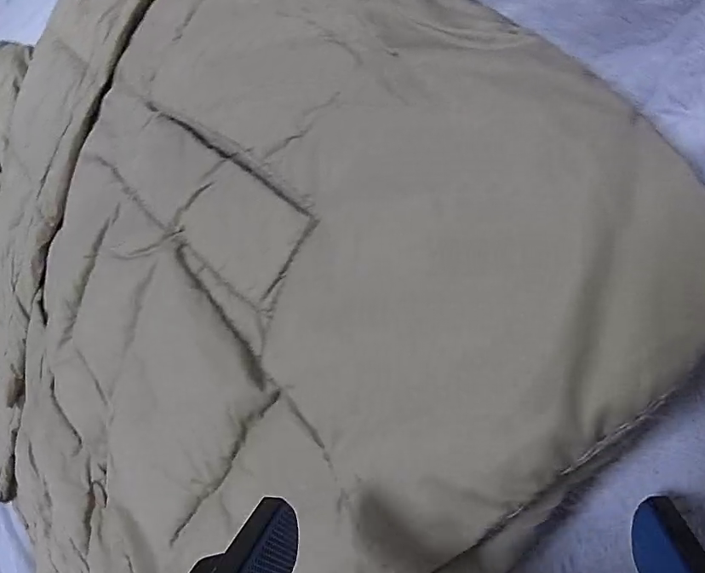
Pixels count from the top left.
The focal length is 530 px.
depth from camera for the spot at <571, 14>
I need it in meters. Somewhere near 0.123m.
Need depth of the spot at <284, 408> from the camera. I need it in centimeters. It's about 15.5cm away.
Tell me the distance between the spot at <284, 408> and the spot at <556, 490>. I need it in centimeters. Around 8.5cm.
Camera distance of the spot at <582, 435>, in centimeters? Depth: 9.2cm.
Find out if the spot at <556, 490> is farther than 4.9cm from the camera yes
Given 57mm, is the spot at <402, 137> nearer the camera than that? no
